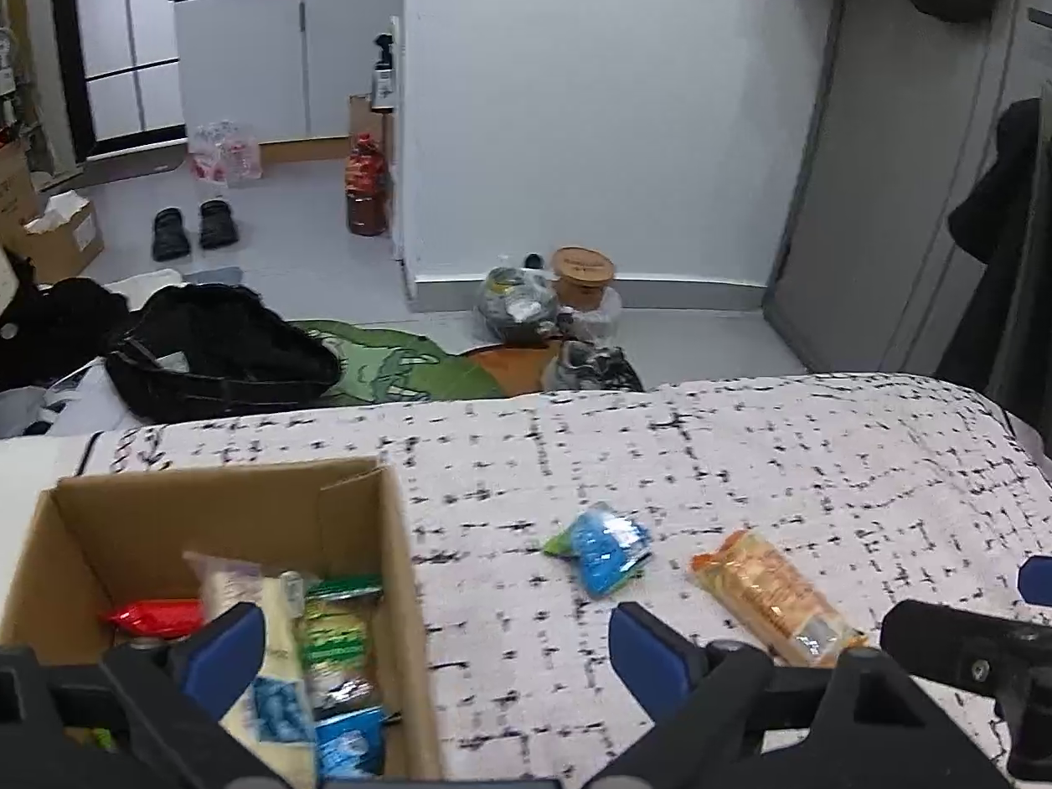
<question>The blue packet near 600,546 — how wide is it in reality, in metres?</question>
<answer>About 0.042 m.</answer>
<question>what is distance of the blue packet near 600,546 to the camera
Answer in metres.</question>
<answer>About 0.317 m.</answer>
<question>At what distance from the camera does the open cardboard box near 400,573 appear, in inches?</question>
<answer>About 8.4 in.</answer>
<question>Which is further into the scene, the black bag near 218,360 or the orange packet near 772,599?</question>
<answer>The black bag.</answer>
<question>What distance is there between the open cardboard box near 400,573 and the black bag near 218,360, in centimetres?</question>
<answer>About 81.3 cm.</answer>
